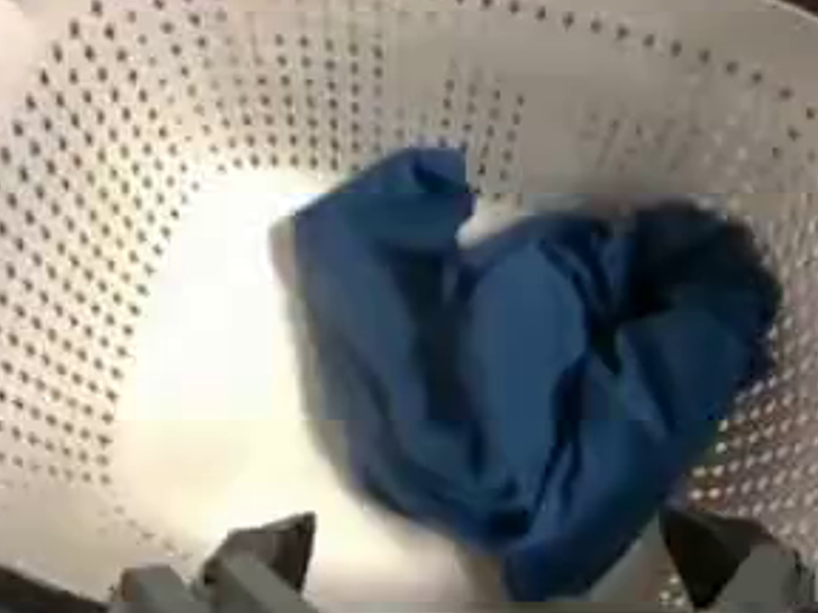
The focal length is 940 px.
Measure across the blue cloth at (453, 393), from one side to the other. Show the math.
True size ≈ 19.9 cm
Edge pixels: (376, 493), (590, 217)
Size in pixels = √((590 − 376)² + (493 − 217)²) = 349 px
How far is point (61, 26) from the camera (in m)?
0.423
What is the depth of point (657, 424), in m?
0.446
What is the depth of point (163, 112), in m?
0.510
